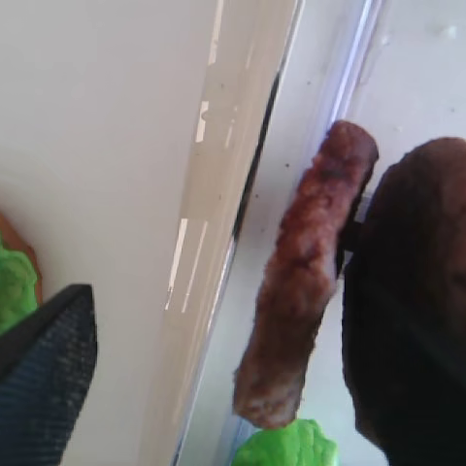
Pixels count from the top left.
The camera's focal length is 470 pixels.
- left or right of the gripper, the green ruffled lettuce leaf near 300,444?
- Right
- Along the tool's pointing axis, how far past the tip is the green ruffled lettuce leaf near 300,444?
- 4.1 centimeters
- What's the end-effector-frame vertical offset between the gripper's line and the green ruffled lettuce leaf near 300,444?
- Down 8.8 centimeters
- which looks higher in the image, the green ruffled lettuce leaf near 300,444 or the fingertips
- The fingertips
